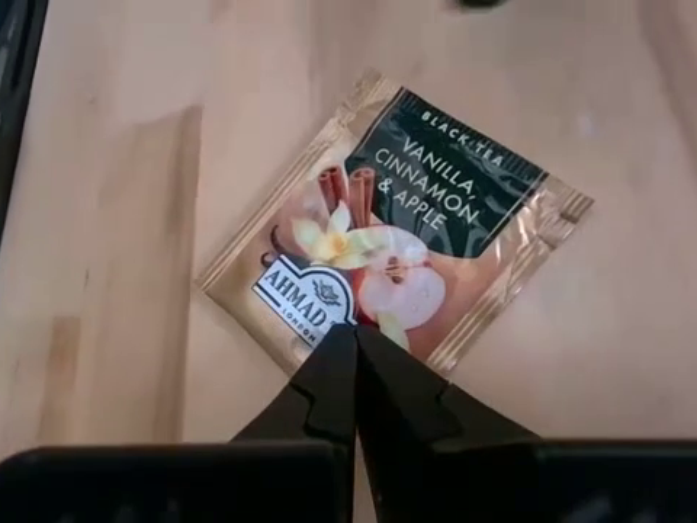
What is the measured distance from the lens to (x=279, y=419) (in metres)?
0.063

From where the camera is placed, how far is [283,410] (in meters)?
0.065

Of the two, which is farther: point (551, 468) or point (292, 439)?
point (292, 439)

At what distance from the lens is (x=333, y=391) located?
7.2 centimetres

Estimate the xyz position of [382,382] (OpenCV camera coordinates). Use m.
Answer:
(0.005, 0.020, 0.078)

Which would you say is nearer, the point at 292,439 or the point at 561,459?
the point at 561,459

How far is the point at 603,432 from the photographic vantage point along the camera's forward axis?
105 mm

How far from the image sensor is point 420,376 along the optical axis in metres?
0.078

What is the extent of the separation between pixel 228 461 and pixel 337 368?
0.048m

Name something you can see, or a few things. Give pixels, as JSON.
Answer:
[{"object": "white brand label", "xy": [310, 297]}]

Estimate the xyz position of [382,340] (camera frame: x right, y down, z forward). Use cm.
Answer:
(0.7, 1.6, 9.6)

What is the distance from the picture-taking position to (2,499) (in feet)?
0.109

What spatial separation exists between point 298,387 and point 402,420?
0.017 metres

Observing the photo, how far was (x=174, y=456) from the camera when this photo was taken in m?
0.034

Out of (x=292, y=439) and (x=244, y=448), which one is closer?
(x=244, y=448)

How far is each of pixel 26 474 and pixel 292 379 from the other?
4.6 centimetres

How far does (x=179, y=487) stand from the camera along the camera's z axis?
34 mm
